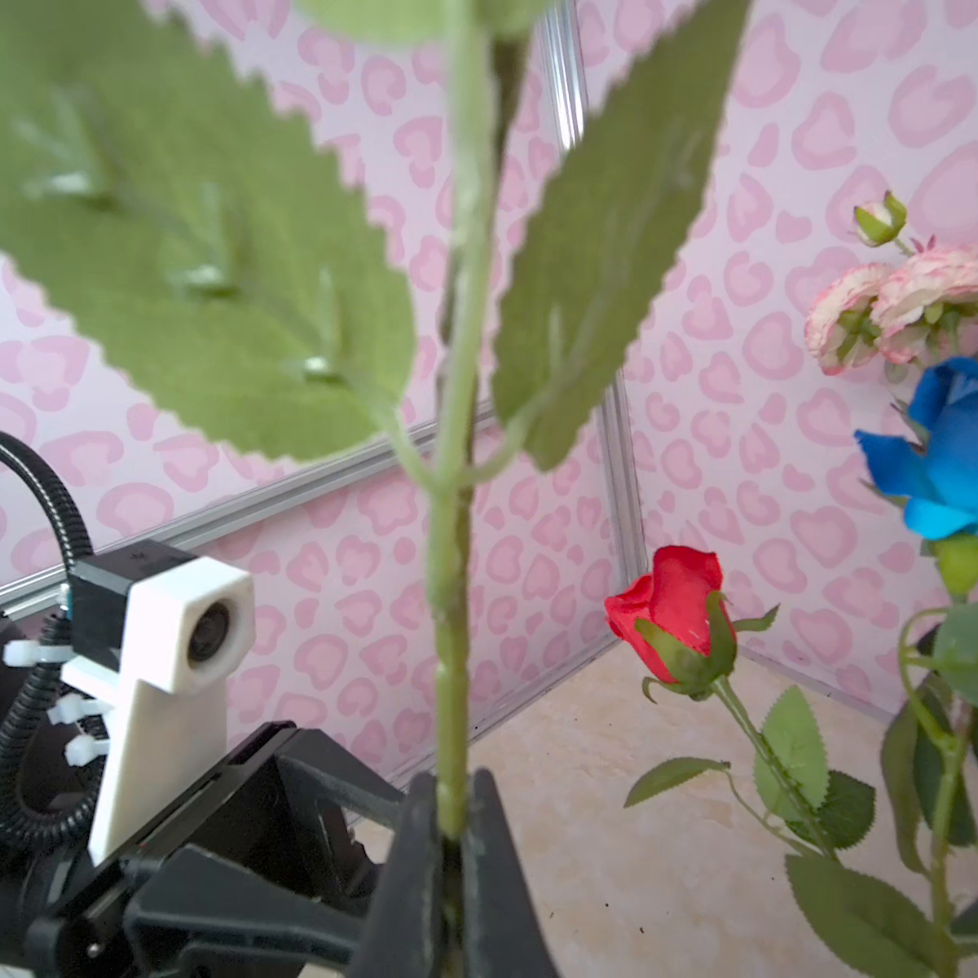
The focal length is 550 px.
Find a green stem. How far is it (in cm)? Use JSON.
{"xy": [720, 687], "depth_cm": 24.1}
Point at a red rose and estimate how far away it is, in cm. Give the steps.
Location: (666, 599)
Opposite edges: (633, 648), (720, 568)
Size in the image = √((720 - 633)² + (648 - 568)²) = 118 px
Actual size ≈ 5.4 cm
Depth = focal length · actual size / size in the image = 550 · 5.4 / 118 = 25.2 cm
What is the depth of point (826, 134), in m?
0.522
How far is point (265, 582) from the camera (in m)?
0.669
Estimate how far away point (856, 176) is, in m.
0.513
